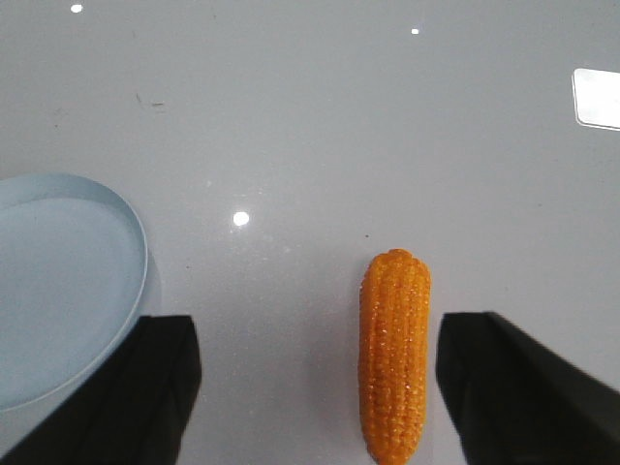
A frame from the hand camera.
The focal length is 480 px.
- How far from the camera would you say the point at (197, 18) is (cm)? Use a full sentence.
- The distance between the lens and the point at (197, 18) is 51.9 centimetres.
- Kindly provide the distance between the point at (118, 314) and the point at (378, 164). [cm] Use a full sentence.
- From the point at (118, 314) to the point at (378, 164) it is 24.0 centimetres.
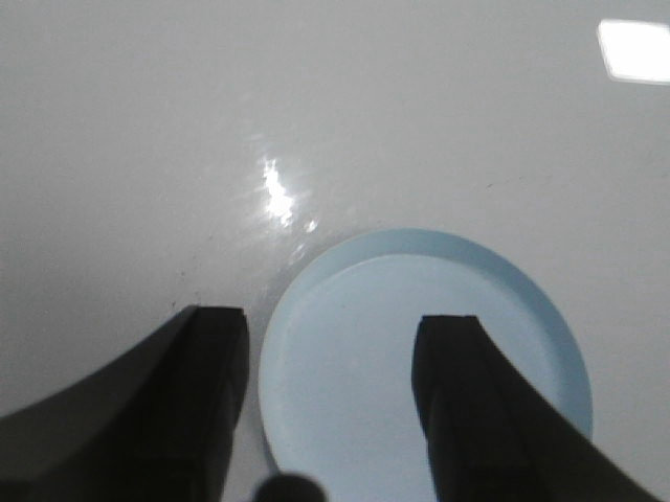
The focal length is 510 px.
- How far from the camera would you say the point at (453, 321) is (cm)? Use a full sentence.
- The distance between the lens and the point at (453, 321) is 11.1 centimetres.
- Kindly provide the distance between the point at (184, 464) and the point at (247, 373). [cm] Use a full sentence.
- From the point at (184, 464) to the point at (247, 373) it is 3.9 centimetres.
